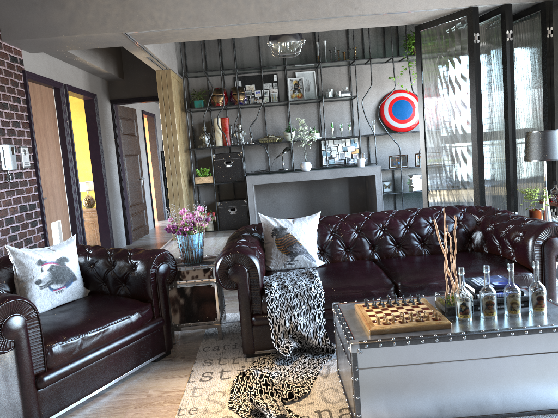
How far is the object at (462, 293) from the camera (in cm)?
257.8
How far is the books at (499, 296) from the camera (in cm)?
283.1
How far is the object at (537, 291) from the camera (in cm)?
258.4
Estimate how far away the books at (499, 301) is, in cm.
284.6
